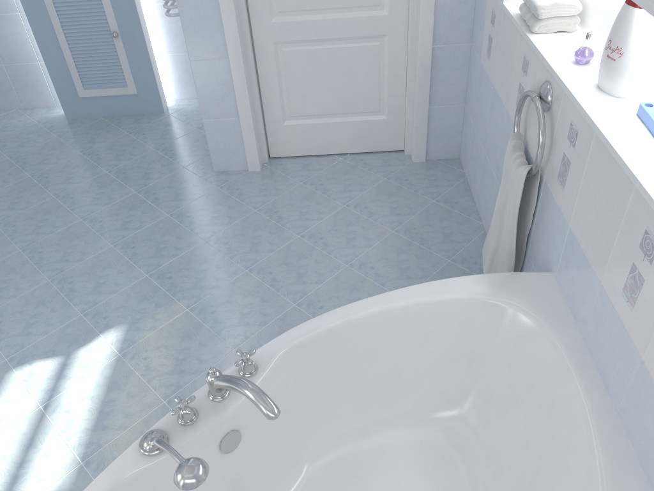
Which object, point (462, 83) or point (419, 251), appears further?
point (462, 83)

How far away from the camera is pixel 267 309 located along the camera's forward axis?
245cm

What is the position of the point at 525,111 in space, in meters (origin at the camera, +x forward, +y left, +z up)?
(2.07, -0.73, 0.49)

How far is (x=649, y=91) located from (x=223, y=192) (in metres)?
2.16

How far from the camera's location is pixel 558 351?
1644 millimetres

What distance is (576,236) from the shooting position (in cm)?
167

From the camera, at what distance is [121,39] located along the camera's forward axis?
3625 millimetres

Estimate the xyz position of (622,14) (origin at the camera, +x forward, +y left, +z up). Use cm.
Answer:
(151, -79, 61)

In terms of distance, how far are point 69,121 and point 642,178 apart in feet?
12.2

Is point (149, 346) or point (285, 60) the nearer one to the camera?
point (149, 346)

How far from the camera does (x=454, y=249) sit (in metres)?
2.67

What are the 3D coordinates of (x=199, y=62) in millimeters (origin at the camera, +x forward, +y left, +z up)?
(2903, 653, 935)

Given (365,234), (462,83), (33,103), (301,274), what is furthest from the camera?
(33,103)

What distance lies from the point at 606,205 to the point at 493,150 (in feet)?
3.66

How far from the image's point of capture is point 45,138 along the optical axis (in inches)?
149

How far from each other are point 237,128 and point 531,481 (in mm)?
2296

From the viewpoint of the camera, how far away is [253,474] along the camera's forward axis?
169 centimetres

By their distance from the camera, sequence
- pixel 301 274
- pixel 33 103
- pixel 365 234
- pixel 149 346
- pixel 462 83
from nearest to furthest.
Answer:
pixel 149 346 → pixel 301 274 → pixel 365 234 → pixel 462 83 → pixel 33 103

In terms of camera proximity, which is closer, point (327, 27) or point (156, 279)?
point (156, 279)

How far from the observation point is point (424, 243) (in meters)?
2.72

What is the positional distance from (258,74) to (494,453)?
2243 mm

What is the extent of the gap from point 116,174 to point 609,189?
2.77 meters

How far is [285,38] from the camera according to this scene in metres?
2.94
